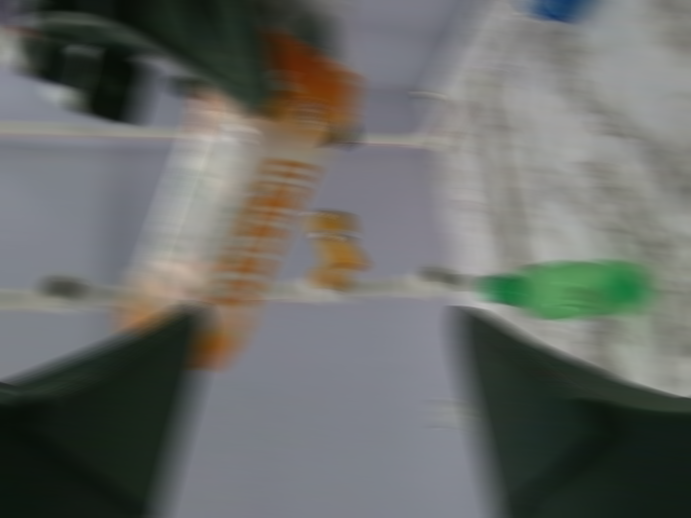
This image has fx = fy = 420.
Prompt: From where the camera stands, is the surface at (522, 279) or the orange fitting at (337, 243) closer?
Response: The surface at (522, 279).

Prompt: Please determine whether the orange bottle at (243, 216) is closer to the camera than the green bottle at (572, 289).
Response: Yes.

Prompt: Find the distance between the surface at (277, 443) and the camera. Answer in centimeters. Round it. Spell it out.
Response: Sixty-eight centimetres.

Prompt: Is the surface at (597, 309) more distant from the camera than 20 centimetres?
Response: Yes.

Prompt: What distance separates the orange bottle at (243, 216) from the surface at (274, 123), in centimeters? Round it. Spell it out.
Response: Four centimetres.

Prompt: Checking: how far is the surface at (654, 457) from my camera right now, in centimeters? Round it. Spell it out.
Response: Five centimetres.

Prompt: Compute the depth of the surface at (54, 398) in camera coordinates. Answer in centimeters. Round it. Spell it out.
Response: Seven centimetres.

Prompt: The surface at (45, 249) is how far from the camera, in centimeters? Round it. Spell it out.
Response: Seventy-four centimetres.

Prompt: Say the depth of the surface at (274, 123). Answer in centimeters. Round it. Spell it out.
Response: Seventeen centimetres.

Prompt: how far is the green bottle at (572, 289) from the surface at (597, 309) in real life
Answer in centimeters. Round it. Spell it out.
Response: Four centimetres.

